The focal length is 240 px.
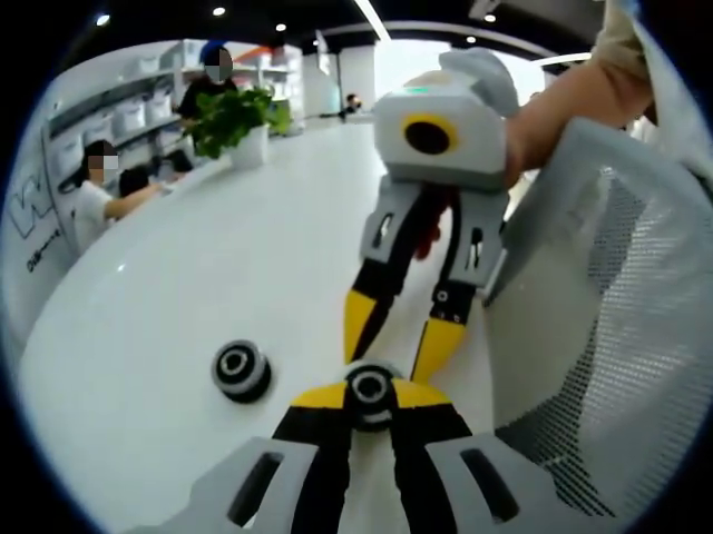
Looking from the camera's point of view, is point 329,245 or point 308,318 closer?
point 308,318

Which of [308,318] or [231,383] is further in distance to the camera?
[308,318]

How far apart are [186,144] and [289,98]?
229.9 centimetres

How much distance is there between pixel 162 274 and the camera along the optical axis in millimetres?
248

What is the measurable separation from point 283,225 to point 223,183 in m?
0.43

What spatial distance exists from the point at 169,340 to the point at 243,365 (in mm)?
116

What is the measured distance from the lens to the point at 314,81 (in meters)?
3.54

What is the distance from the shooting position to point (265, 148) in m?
0.67

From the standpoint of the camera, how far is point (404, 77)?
3.52 meters

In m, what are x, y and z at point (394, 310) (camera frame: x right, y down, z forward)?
(0.025, 0.031, 0.189)

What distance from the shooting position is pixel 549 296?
155 mm

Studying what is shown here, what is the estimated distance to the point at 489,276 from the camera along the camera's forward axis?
11.5cm

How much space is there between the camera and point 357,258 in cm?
24.4

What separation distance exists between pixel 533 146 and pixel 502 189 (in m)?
0.09

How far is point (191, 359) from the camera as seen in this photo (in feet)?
0.50

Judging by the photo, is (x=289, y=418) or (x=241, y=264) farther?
(x=241, y=264)

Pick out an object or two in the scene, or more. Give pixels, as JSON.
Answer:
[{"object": "rubber ring", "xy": [371, 418]}]

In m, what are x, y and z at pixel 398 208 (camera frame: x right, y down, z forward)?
(0.021, -0.040, 0.142)
